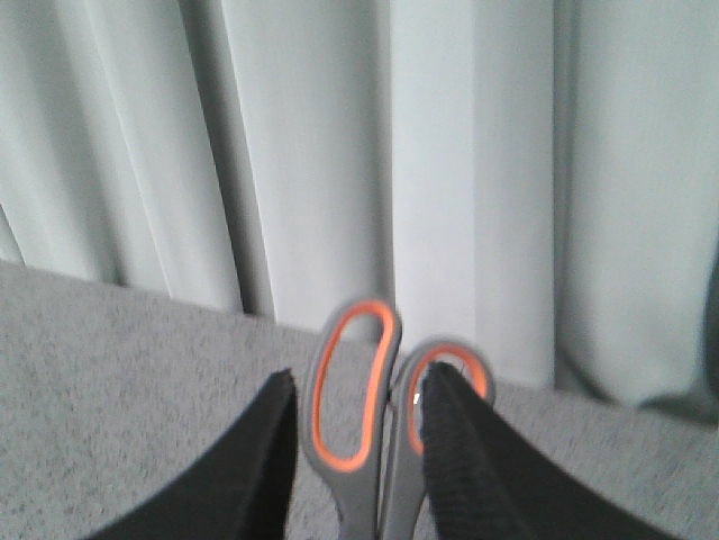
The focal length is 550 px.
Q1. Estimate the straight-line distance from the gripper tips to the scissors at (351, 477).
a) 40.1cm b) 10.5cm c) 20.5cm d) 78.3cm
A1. b

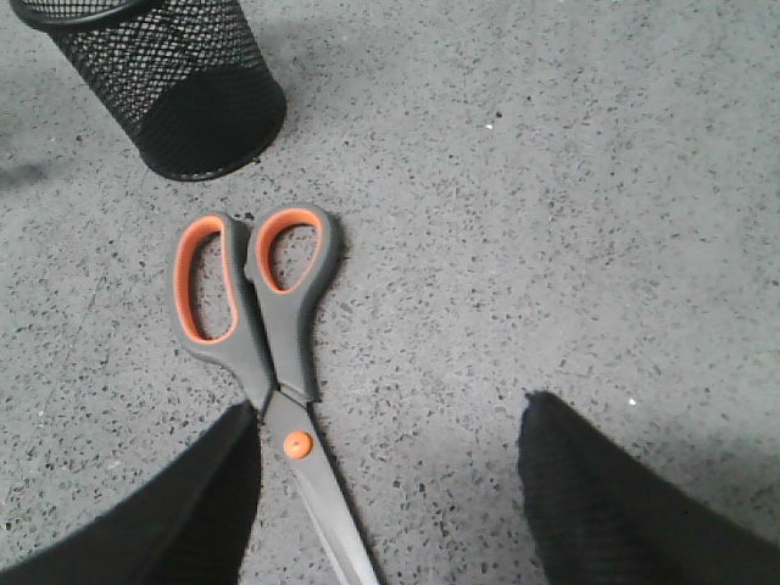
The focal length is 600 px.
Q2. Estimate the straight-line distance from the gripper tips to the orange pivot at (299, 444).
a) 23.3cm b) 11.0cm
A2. b

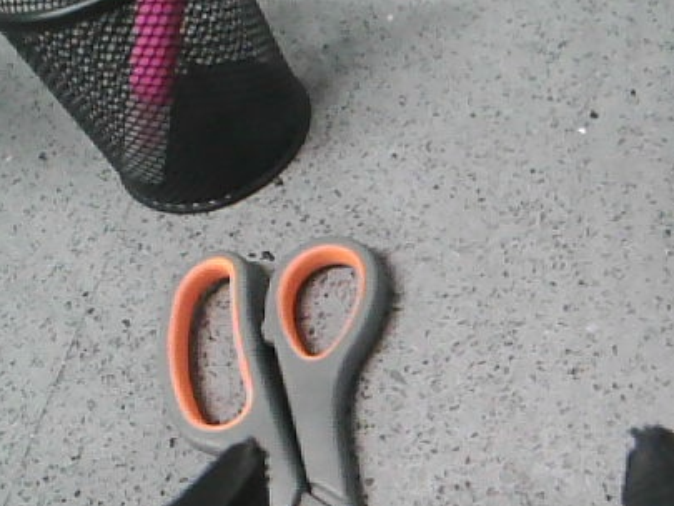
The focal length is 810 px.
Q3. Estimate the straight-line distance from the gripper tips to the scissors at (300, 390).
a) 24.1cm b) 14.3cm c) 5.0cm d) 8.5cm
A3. b

